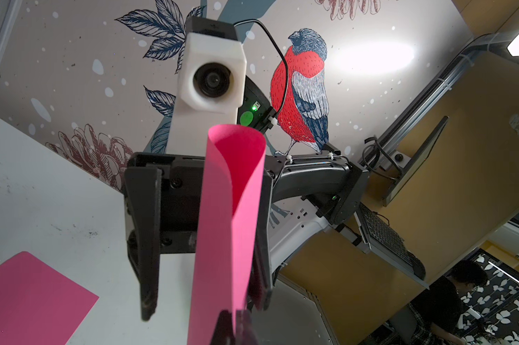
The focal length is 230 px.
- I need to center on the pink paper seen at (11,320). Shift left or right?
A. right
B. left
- B. left
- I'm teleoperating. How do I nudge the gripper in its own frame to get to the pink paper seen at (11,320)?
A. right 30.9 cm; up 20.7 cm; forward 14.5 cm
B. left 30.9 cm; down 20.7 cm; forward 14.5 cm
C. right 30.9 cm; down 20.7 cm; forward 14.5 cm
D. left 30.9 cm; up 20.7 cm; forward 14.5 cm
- B. left 30.9 cm; down 20.7 cm; forward 14.5 cm
